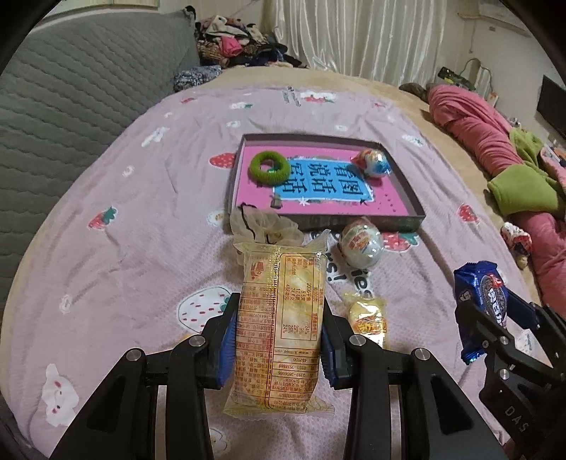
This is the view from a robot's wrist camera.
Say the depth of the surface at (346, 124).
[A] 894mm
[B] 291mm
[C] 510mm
[C] 510mm
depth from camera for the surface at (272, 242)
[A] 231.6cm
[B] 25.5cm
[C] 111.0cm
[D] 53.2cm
[B] 25.5cm
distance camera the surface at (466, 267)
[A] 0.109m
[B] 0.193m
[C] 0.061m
[A] 0.109m
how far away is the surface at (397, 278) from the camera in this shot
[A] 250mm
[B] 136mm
[A] 250mm
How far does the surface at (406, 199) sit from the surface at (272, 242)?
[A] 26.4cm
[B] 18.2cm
[A] 26.4cm
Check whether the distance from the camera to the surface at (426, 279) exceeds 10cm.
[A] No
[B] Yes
[B] Yes
